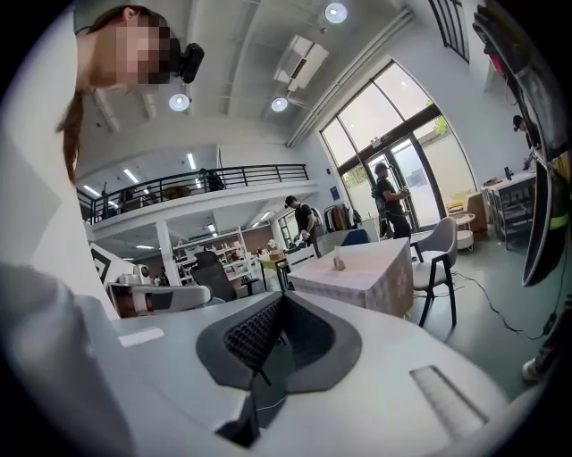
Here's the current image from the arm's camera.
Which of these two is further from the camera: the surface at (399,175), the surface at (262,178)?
the surface at (262,178)
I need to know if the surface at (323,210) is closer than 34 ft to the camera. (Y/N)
Y
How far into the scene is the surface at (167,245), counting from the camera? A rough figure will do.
~9 ft
